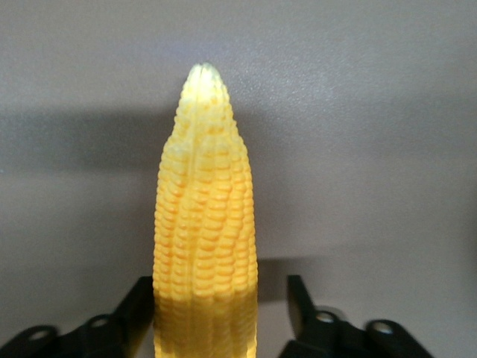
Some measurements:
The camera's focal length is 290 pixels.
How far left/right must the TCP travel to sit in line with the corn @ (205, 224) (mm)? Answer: left: 4
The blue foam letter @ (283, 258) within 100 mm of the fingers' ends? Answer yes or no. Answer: not visible
